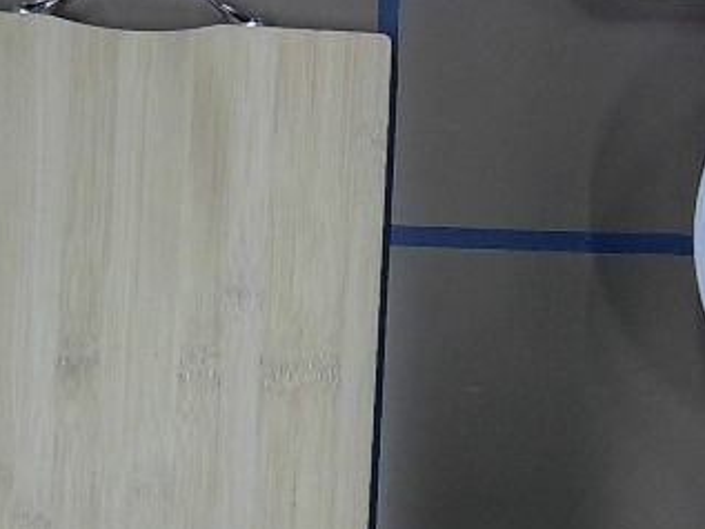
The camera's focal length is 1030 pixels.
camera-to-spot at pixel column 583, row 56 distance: 49cm
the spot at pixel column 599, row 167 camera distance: 50cm
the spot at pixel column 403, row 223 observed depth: 50cm
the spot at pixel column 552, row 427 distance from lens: 50cm
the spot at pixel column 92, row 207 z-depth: 49cm
